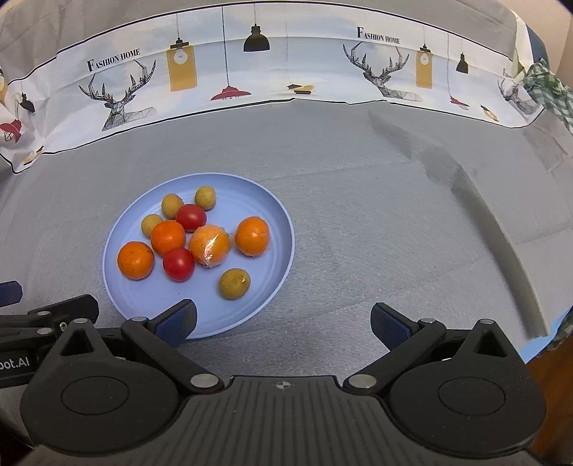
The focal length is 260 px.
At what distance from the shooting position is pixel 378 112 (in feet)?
1.49

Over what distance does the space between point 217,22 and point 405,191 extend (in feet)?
1.69

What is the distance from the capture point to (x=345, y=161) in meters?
0.37

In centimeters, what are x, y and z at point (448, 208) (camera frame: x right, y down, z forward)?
(23.7, -4.5, 33.0)

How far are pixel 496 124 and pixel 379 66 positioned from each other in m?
0.40

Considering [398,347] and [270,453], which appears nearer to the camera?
[270,453]

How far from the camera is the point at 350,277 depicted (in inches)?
10.38

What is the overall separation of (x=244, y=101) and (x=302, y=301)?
0.40 m

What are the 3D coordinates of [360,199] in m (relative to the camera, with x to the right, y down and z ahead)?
(0.099, -0.053, 0.332)

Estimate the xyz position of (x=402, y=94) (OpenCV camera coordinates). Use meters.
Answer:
(0.299, -0.365, 0.553)

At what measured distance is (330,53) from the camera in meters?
0.52

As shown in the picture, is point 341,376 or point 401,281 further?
point 401,281

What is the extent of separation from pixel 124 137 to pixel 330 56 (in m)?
0.48

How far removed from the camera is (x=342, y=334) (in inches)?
9.01

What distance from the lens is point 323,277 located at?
263mm

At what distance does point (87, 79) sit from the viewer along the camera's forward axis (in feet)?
1.34

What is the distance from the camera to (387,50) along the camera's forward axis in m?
0.52

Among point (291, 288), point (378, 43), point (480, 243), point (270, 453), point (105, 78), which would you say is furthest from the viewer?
point (378, 43)

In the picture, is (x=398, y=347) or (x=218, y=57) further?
(x=218, y=57)

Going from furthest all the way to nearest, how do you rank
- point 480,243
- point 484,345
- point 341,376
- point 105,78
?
point 105,78 > point 480,243 > point 341,376 > point 484,345

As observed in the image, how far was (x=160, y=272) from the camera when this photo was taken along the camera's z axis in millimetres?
254

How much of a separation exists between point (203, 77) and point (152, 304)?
19.90 inches

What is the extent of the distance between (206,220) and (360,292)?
0.585ft
